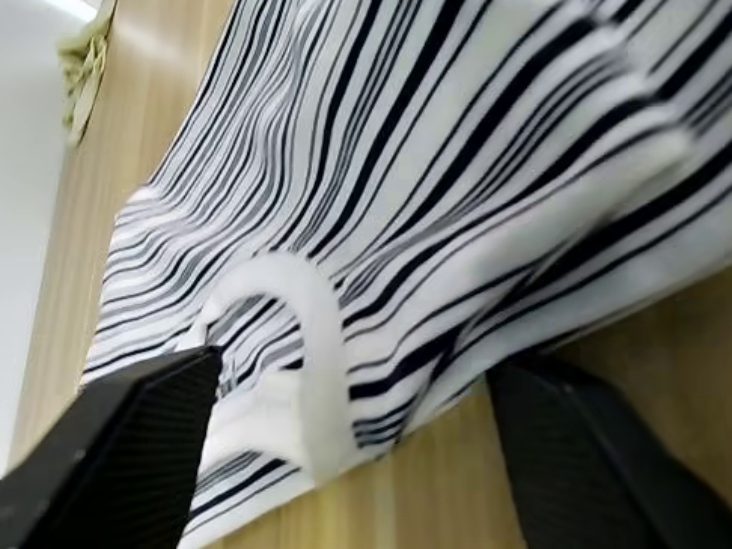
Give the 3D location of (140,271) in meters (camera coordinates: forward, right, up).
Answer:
(0.257, -0.129, 0.002)

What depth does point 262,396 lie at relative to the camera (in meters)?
0.146

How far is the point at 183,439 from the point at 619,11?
114 mm

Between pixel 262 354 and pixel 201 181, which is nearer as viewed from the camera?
pixel 262 354

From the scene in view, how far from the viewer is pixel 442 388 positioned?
0.317 feet

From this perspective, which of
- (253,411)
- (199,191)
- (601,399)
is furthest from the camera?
(199,191)

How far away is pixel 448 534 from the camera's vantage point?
10.0cm

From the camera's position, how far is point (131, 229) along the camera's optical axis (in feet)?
0.937

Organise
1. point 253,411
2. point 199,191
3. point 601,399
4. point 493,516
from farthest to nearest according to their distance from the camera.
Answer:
1. point 199,191
2. point 253,411
3. point 493,516
4. point 601,399

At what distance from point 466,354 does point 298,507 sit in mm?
83

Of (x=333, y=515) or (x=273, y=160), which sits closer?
(x=333, y=515)

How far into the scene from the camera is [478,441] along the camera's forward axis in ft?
0.322

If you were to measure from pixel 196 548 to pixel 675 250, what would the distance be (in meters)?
0.186

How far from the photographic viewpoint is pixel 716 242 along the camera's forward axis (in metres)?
0.079

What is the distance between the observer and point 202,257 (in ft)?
0.687

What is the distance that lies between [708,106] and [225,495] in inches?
6.63

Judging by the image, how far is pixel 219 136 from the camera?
234mm

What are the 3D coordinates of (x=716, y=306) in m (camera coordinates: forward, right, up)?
(0.080, 0.059, -0.006)

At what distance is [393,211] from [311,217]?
41mm

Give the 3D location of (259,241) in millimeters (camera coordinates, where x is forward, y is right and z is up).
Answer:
(174, -41, 13)

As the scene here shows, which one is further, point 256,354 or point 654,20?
point 256,354

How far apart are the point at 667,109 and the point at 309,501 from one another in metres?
0.130

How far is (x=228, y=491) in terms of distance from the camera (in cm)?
15.4
